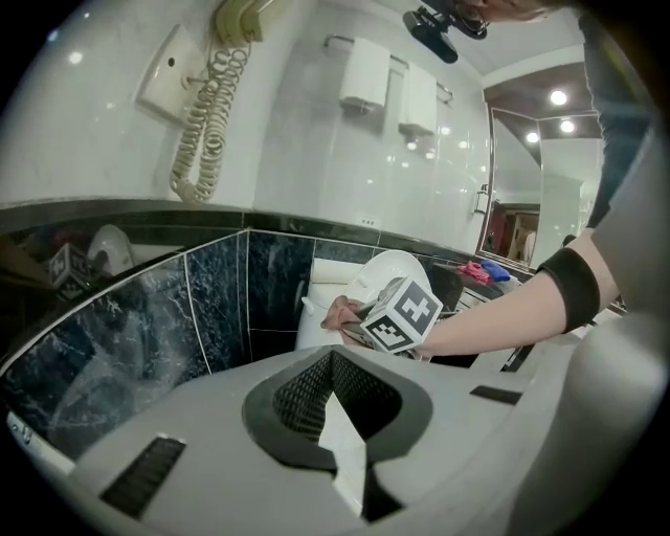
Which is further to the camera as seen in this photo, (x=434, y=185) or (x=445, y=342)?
(x=434, y=185)

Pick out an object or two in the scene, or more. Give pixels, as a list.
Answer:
- corded wall phone [209, 115]

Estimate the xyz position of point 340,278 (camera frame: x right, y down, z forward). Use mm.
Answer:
(29, 46, 537)

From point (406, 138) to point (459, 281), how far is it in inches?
24.45

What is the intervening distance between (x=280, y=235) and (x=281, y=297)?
9.27 inches

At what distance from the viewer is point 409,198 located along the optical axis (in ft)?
1.870

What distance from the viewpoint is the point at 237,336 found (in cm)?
42.7

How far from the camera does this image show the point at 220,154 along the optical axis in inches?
3.95

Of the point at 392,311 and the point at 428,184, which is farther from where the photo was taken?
the point at 428,184

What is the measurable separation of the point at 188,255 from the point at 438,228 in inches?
33.47

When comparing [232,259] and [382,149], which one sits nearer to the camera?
[232,259]

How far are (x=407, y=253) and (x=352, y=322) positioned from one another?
24.1cm

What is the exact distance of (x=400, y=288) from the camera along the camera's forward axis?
18.9 centimetres

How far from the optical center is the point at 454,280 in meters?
0.584

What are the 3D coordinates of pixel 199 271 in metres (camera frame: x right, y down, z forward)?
(-0.210, 0.010, 0.208)

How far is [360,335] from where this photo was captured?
0.275 m

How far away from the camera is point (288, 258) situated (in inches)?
21.19

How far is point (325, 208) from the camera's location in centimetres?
51.6
